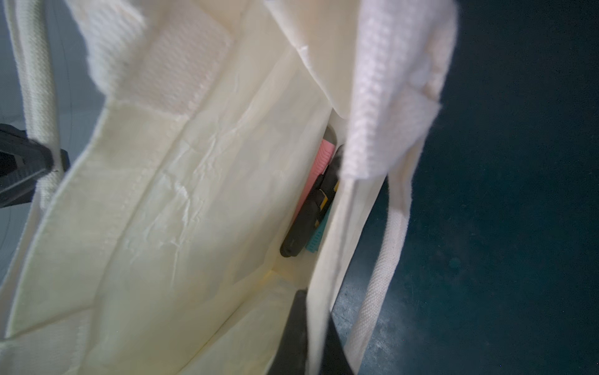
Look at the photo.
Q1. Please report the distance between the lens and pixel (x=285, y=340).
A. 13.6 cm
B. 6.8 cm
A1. B. 6.8 cm

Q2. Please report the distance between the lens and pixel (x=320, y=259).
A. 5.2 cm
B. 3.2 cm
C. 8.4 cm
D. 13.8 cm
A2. C. 8.4 cm

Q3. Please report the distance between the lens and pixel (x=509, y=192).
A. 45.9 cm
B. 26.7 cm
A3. B. 26.7 cm

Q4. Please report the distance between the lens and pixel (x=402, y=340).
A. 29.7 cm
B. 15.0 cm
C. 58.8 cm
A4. A. 29.7 cm

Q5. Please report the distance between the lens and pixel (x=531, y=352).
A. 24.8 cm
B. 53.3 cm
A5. A. 24.8 cm

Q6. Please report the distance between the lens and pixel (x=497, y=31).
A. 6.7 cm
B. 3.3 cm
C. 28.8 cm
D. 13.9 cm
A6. C. 28.8 cm

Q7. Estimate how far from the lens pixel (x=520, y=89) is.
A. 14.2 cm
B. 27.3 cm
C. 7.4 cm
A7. B. 27.3 cm

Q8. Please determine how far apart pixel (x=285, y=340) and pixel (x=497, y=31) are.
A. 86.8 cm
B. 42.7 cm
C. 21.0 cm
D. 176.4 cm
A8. B. 42.7 cm

